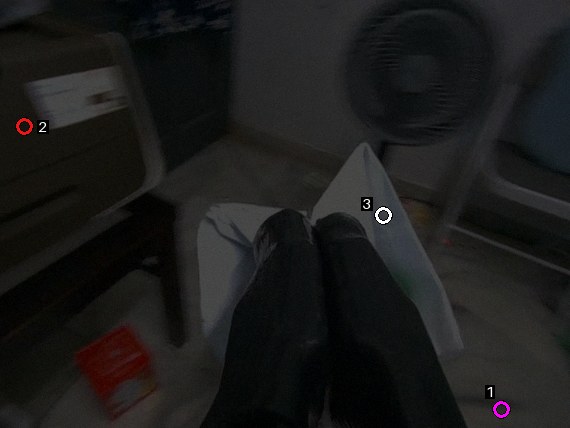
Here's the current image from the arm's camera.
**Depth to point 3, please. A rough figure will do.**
Around 12 centimetres

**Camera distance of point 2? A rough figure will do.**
Around 37 centimetres

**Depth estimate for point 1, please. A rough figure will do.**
Around 84 centimetres

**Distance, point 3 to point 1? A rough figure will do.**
Around 98 centimetres

